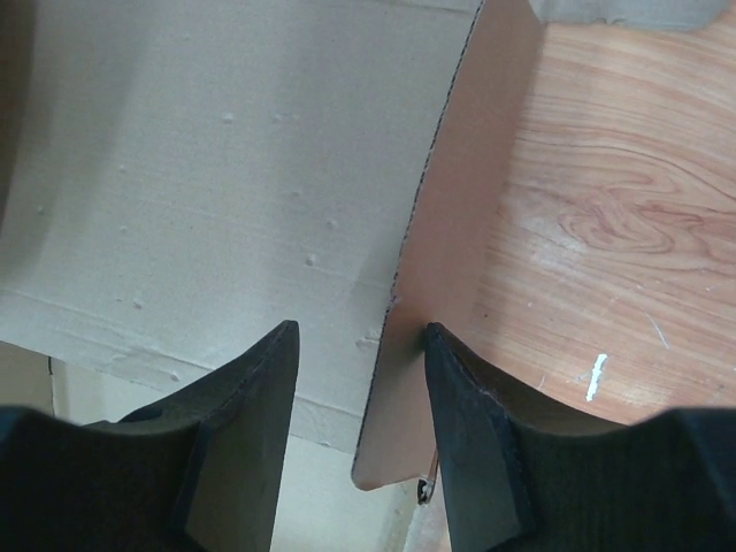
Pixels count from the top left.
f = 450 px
<question>Is the point at [96, 97] nearer the camera than the point at [608, 68] is? Write 1 for yes and 0 for no.</question>
<answer>0</answer>
<question>How much distance separates the camera from the point at [522, 234]? [m]</question>
<answer>0.195 m</answer>
<question>Work out how far the point at [416, 64] is from the camera's viewpoint. [m]</question>
<answer>0.176 m</answer>
<question>From where this photo was taken, how far away is the point at [104, 50]? [m]</question>
<answer>0.204 m</answer>
<question>Quick sanity check: the point at [156, 89] more than 0.4 m out from the camera? Write 1 for yes and 0 for no.</question>
<answer>0</answer>
<question>From this vantage point, how far off is the point at [501, 227]? [m]</question>
<answer>0.196 m</answer>
